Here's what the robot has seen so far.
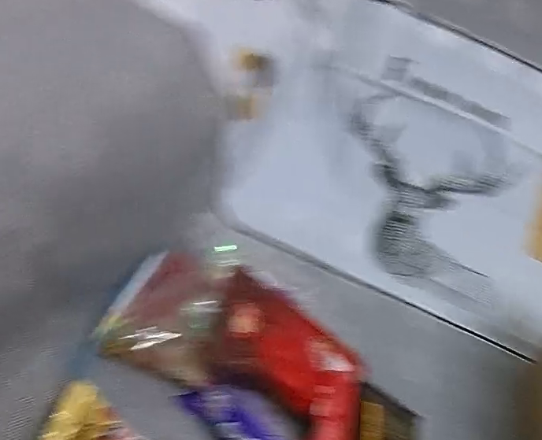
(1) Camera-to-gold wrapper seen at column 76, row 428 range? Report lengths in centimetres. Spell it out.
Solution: Twenty-four centimetres
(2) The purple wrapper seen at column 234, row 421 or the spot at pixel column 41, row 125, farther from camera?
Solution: The purple wrapper seen at column 234, row 421
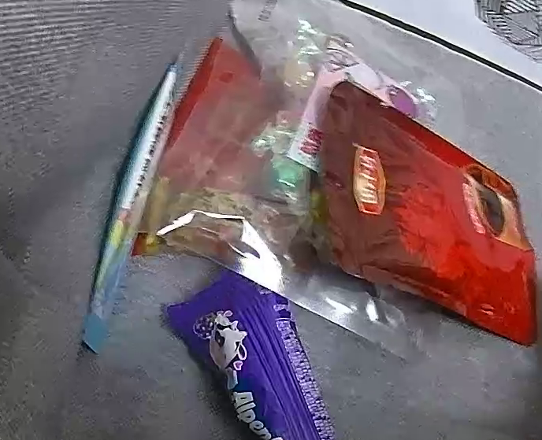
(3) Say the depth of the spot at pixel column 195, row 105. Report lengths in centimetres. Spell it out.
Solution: Twenty-two centimetres
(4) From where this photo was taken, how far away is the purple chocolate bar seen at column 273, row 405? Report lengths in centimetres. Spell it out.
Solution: Fourteen centimetres
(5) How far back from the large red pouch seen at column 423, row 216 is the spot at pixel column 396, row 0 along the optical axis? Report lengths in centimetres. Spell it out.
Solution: Eleven centimetres
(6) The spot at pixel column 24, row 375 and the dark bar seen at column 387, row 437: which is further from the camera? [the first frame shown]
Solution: The dark bar seen at column 387, row 437
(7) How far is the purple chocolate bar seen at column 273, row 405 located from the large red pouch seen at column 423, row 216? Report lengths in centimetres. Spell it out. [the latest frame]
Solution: Nine centimetres
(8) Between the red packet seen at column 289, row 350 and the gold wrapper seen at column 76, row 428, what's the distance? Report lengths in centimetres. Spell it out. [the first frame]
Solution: Thirteen centimetres
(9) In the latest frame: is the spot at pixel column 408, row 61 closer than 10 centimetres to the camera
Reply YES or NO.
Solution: NO
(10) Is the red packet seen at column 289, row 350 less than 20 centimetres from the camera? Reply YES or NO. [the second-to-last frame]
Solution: NO
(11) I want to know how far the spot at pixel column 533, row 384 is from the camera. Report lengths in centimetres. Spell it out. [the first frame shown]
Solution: Forty-one centimetres
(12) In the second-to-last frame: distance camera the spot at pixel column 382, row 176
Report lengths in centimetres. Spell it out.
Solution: Fifty-five centimetres
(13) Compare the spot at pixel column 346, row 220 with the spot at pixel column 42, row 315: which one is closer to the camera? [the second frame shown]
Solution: The spot at pixel column 42, row 315
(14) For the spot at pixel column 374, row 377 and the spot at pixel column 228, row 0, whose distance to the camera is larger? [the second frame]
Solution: The spot at pixel column 228, row 0
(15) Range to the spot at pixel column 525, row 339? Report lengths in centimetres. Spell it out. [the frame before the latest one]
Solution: Forty-six centimetres
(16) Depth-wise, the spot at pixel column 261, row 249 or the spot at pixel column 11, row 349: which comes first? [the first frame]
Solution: The spot at pixel column 11, row 349
